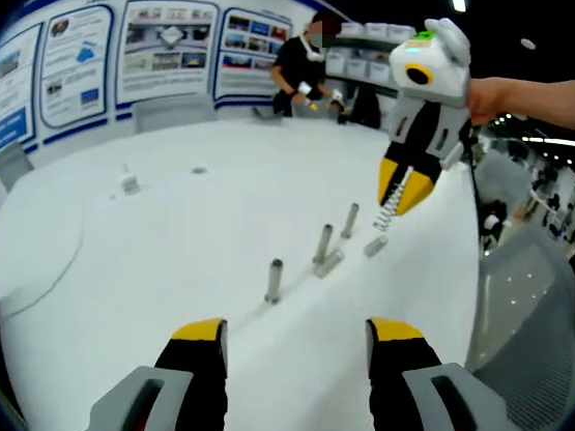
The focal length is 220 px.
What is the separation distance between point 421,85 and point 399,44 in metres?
2.386

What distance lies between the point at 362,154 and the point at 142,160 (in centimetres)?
75.8

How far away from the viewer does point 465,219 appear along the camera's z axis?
0.476m

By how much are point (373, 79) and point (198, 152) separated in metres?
2.404

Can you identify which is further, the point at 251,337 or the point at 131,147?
the point at 131,147

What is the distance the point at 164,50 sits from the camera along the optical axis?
1310 mm

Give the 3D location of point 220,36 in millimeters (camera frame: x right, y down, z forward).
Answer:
(-684, -1783, 1581)

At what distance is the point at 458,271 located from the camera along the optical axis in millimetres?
291

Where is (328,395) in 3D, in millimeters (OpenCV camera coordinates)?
(35, 156, 141)

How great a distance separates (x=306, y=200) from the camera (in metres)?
0.421

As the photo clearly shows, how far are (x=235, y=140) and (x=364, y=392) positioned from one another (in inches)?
30.03

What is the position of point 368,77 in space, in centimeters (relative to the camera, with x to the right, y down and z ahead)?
(94.0, -163.9, 210.0)

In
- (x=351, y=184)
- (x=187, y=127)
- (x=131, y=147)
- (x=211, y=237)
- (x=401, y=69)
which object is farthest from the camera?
(x=187, y=127)

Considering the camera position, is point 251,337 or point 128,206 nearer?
point 251,337

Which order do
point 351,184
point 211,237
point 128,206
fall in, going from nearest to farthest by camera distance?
point 211,237, point 128,206, point 351,184

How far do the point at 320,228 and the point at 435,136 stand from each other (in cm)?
22.7

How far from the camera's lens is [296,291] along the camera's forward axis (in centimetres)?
24.1

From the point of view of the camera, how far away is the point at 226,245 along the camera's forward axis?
0.288 m

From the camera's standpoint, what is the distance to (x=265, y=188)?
17.49 inches

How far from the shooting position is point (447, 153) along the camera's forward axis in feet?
0.509

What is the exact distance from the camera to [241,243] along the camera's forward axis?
0.295 metres

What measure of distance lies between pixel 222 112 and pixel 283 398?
2.473m

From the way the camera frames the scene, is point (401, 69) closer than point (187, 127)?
Yes
